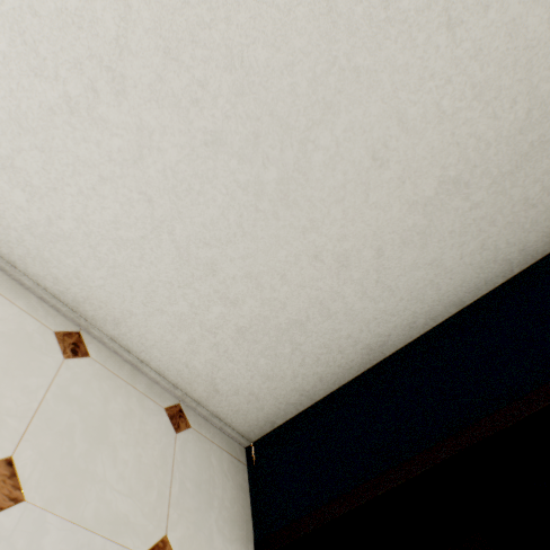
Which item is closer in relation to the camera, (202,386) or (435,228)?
(435,228)

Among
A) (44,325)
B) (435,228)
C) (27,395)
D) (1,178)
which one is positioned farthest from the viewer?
(435,228)

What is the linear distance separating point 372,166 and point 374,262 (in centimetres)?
51

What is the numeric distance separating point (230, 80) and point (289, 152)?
388mm

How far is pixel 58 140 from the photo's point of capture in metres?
1.46

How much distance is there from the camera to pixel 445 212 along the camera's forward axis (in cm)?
192

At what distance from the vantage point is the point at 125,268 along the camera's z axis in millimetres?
1771

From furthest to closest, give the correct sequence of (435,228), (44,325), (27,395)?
(435,228) → (44,325) → (27,395)

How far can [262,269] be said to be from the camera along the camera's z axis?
1899 mm

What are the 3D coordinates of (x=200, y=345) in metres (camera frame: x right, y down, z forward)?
(-0.44, 0.41, 2.06)

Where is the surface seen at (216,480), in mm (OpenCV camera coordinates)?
(-339, 1179, 2029)

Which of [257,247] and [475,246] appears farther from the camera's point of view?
[475,246]

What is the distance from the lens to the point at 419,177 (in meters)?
1.81

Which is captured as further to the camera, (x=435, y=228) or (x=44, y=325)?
(x=435, y=228)

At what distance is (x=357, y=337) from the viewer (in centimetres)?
221

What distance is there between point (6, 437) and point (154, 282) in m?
0.90

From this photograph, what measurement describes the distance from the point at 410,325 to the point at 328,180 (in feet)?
3.42

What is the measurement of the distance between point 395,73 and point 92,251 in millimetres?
1583

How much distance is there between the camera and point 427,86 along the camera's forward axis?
1.63 metres

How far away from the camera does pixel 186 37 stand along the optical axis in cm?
139

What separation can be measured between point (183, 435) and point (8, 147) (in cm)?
169

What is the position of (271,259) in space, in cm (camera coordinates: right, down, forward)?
(-3, -8, 188)

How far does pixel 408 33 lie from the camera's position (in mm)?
1523
